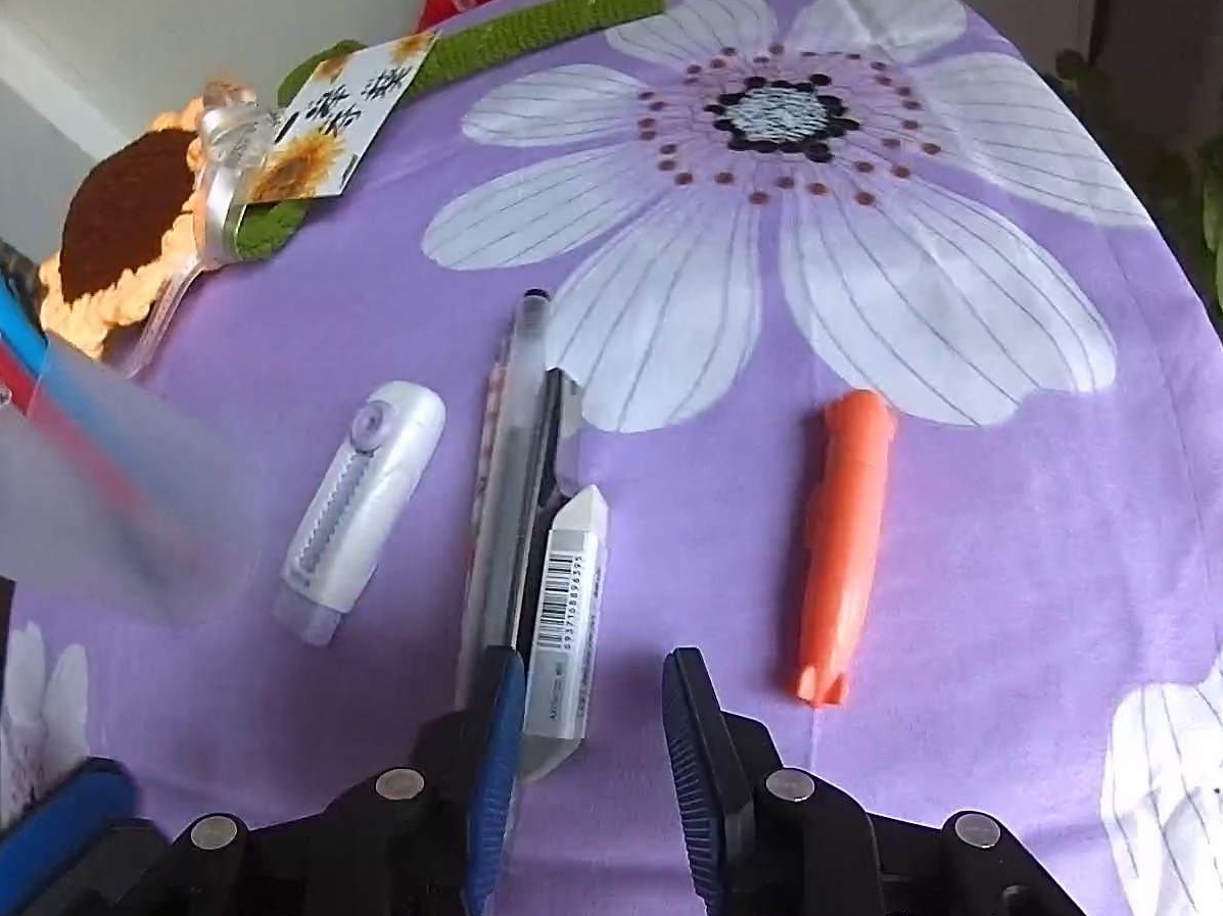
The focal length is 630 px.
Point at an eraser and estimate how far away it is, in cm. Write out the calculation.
Location: (568, 615)
Opposite edges: (547, 774), (581, 490)
Size in the image = sqrt((581 - 547)^2 + (774 - 490)^2) = 286 px
True size ≈ 6.4 cm
Depth = focal length * true size / size in the image = 630 * 6.4 / 286 = 14.1 cm
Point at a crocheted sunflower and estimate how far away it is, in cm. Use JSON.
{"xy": [119, 237], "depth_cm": 24.9}
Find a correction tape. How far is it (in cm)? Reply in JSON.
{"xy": [364, 513], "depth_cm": 16.2}
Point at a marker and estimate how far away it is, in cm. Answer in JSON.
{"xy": [844, 543], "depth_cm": 11.9}
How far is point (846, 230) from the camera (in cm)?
15.4
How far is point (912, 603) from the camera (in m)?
0.118
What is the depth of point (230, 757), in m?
0.167
